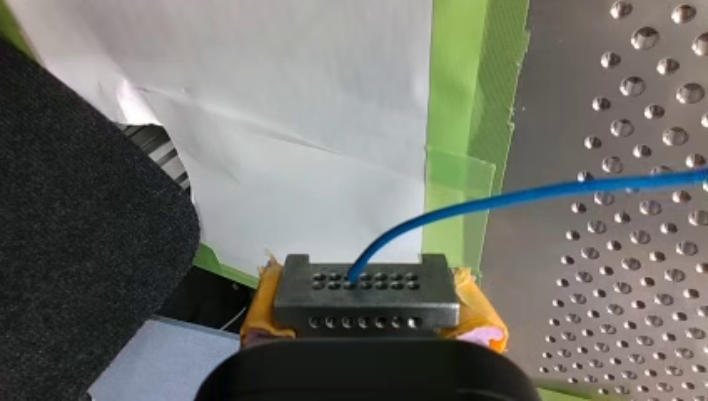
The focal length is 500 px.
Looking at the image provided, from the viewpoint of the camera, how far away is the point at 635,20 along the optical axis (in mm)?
186

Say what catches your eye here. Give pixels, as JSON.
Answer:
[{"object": "cable", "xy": [516, 199]}, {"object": "black perforated block", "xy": [368, 303]}]

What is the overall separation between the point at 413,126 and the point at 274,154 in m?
0.129

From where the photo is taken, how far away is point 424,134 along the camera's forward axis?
0.892 feet

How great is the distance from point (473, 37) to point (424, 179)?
0.307 feet

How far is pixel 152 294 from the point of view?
45.9 cm

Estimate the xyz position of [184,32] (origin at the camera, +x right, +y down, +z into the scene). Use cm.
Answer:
(-11.4, -12.1, 33.6)

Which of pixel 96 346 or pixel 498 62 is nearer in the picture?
pixel 498 62

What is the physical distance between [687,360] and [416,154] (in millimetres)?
195

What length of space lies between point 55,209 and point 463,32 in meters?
0.357

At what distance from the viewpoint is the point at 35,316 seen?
1.297ft

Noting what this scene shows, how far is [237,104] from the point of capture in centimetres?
35.6

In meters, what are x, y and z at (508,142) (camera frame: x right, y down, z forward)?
(0.075, -0.036, 0.250)

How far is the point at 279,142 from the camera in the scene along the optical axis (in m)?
0.353

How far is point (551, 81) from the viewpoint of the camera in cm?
21.8

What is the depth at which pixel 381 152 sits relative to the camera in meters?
0.300

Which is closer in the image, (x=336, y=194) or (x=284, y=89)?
(x=284, y=89)

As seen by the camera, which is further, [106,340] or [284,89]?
[106,340]
